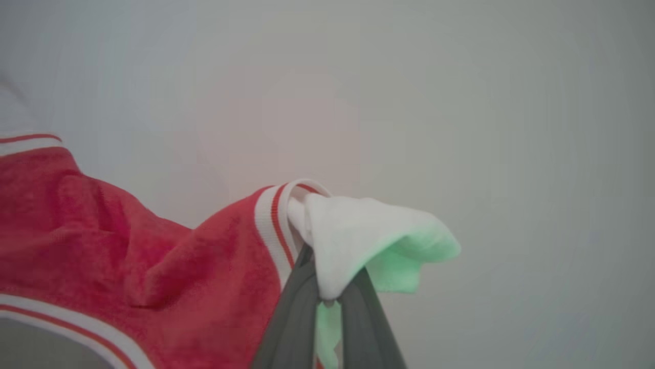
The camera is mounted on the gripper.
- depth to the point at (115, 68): 300mm
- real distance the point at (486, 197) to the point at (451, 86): 117mm
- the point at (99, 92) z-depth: 318mm
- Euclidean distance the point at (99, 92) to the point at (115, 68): 46mm
